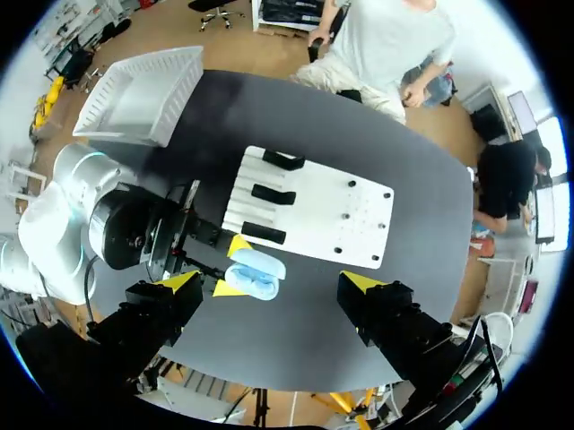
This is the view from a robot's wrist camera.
Question: In this picture, how far from the camera is the case at (256, 274) (m)? No need to be exact. Number only.
Answer: 0.16

Question: Please report the distance between the lens and the white board at (350, 216). [m] No need to be exact. Number only.
Answer: 0.32

Question: Not the pixel distance, the real one: how far is the white board at (350, 216) from the point at (384, 214) (m)? No need to be exact. Number only.
Answer: 0.08

Question: Would you say the point at (265, 306) or the point at (247, 255) is farther from the camera?
Answer: point at (265, 306)

Question: Looking at this photo, is the point at (365, 223) or the point at (302, 64) farther from where the picture was taken?
Answer: point at (302, 64)

